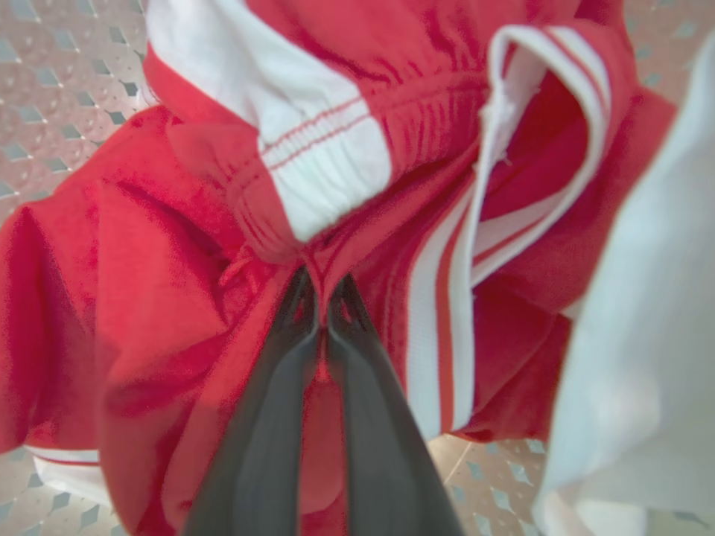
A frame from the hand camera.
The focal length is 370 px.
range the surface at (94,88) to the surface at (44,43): 2 cm.
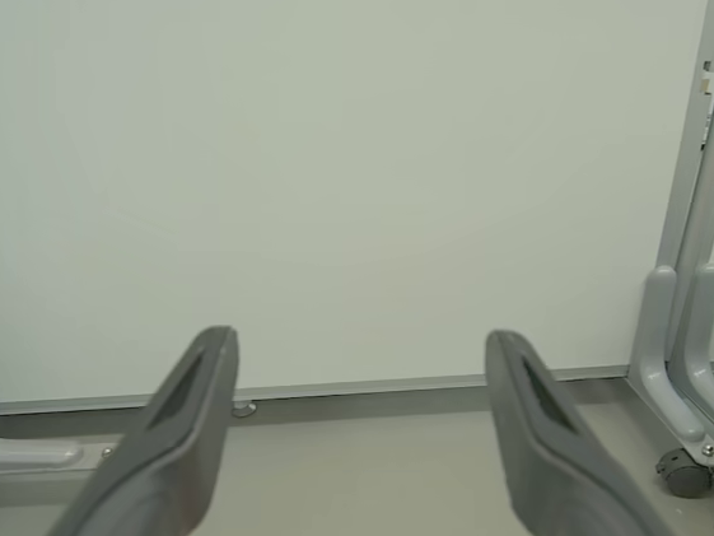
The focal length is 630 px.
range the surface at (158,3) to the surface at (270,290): 35 cm.
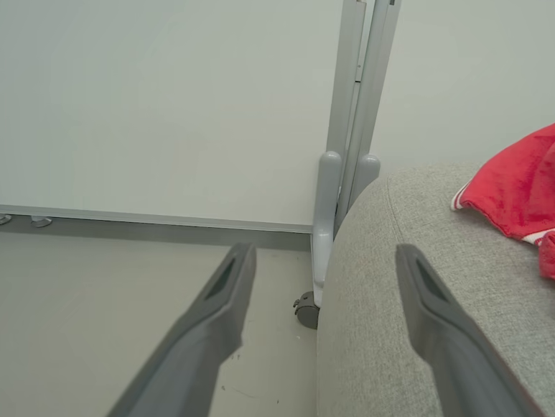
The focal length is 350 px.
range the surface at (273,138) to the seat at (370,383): 47 cm.
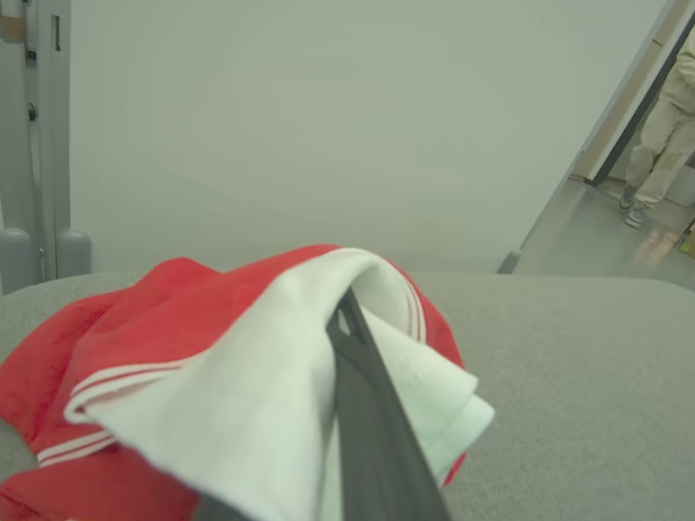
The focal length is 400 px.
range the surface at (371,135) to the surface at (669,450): 51 cm.
